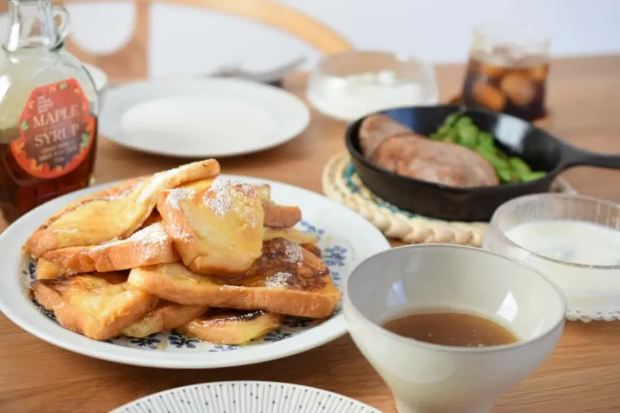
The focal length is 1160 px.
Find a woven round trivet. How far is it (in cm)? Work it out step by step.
Location: (397, 217)
Endpoints: (323, 190), (575, 192)
Size in the image = sqrt((575 - 323)^2 + (192 - 190)^2) = 252 px
True size ≈ 19.9 cm
Depth = focal length * true size / size in the image = 1160 * 19.9 / 252 = 91.6 cm
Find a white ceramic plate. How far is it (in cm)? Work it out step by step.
Location: (202, 116)
Endpoints: (101, 116), (309, 118)
Size in the image = sqrt((309 - 101)^2 + (118 - 116)^2) = 208 px
True size ≈ 19.9 cm
Depth = focal length * true size / size in the image = 1160 * 19.9 / 208 = 111.0 cm
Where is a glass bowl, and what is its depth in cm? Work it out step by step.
Location: (369, 84)
Endpoints: (308, 87), (436, 80)
Size in the image = sqrt((436 - 308)^2 + (87 - 80)^2) = 128 px
True size ≈ 12.9 cm
Depth = focal length * true size / size in the image = 1160 * 12.9 / 128 = 116.9 cm
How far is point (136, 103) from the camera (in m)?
1.133
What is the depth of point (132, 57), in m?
1.551
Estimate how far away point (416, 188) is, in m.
0.906
